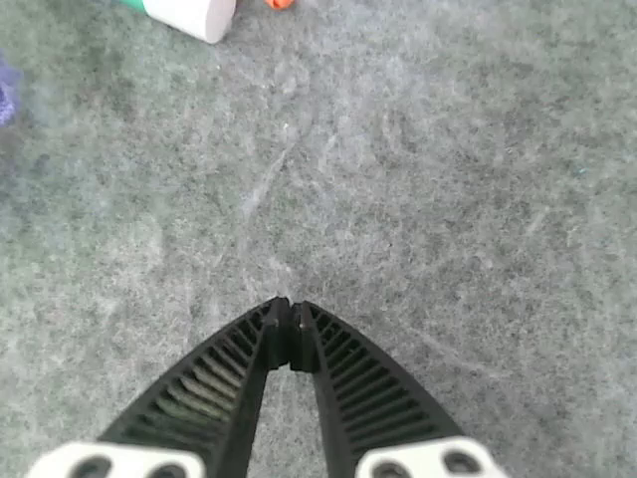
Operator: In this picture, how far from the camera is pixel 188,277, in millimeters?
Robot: About 137 mm.
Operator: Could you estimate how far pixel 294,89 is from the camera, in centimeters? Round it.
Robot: Close to 15 cm.
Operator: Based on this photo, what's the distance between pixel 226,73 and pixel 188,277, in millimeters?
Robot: Roughly 67 mm in a straight line.
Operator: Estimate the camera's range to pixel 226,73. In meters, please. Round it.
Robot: I'd say 0.15 m.
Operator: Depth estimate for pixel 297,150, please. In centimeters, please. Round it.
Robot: That's 14 cm.
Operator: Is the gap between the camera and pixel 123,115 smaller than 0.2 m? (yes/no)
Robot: Yes
